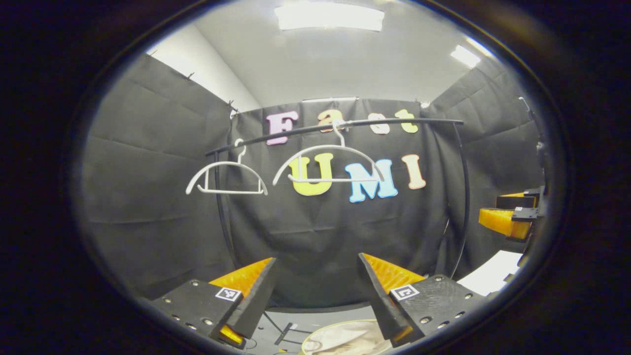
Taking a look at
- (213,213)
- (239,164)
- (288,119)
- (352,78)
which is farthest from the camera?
(352,78)

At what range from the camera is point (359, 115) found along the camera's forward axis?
120.1 centimetres

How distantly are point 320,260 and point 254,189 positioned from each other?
0.682m

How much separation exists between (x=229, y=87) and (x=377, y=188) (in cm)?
234.5

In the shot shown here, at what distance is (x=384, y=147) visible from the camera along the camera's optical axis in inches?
42.01

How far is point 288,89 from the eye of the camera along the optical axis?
2.496 m

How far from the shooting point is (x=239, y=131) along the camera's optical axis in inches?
49.44

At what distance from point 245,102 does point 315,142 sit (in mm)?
1816

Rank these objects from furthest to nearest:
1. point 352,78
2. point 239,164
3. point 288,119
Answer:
1. point 352,78
2. point 288,119
3. point 239,164

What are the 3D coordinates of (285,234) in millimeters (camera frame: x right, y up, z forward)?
(-185, -396, 930)

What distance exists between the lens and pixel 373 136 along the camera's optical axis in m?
1.110

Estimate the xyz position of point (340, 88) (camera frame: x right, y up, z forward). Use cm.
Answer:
(47.7, 194.9, 245.7)

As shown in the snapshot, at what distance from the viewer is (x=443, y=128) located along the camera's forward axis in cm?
91.0

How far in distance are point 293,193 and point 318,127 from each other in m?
0.639

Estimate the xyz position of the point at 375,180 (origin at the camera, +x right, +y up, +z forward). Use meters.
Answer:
(0.181, -0.003, 0.447)

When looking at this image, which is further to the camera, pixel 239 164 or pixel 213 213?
pixel 213 213

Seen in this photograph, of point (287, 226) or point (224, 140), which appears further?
point (224, 140)

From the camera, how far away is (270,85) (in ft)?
7.586

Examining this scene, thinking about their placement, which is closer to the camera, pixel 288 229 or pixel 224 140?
pixel 288 229

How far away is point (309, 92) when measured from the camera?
2610mm

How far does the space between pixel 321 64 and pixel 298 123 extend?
1.719m

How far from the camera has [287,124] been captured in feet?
4.107

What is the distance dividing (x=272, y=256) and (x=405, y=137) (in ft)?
4.513
